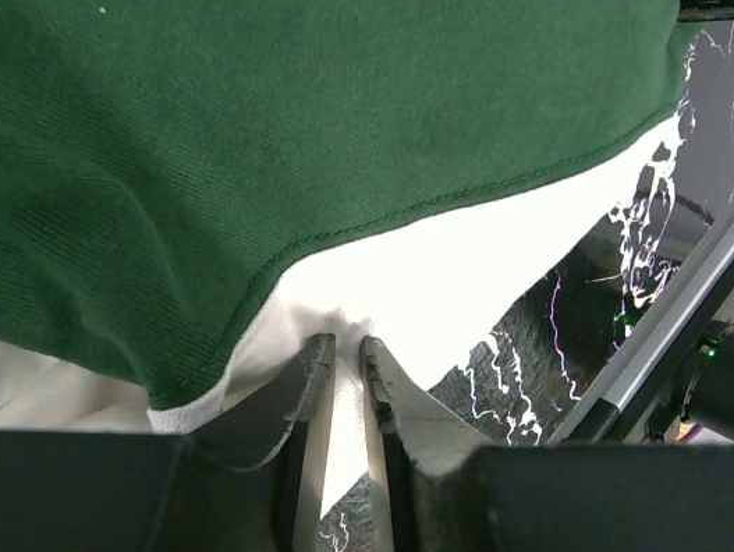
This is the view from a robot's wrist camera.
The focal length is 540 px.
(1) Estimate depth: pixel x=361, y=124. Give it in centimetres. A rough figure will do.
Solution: 12 centimetres.
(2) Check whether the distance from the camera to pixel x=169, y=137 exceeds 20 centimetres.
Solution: No.
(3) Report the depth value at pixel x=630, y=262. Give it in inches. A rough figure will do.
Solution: 11 inches.
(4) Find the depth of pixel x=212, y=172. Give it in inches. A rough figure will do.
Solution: 4 inches.
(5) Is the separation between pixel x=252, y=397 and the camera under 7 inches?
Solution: Yes.
